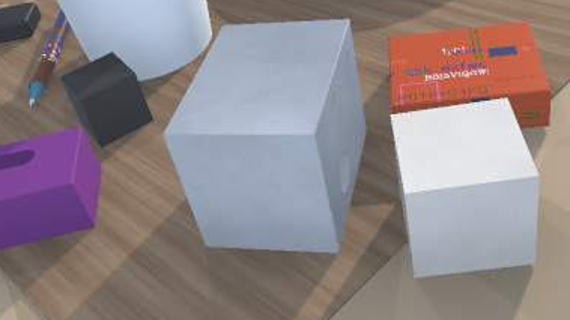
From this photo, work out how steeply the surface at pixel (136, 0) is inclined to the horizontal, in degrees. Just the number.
87
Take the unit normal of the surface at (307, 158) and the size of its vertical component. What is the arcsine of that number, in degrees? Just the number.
0
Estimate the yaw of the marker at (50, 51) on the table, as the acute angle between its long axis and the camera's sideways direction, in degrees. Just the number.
87
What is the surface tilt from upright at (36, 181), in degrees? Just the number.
90
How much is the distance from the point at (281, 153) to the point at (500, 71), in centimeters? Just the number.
13.2
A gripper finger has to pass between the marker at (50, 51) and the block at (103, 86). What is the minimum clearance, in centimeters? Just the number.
4.0
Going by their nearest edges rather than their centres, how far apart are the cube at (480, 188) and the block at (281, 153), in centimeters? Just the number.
2.2
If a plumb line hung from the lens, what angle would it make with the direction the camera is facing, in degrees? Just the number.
50
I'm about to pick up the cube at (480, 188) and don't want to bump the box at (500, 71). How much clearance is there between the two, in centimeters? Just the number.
3.6
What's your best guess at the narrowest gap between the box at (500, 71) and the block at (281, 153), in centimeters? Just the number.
1.4
